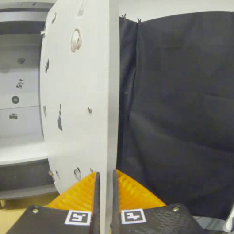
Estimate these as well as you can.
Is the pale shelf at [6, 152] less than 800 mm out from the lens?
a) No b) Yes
b

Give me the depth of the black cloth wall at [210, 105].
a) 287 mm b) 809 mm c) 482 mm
b

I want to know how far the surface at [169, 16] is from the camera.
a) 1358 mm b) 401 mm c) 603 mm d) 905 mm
d

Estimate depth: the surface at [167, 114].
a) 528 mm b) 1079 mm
b

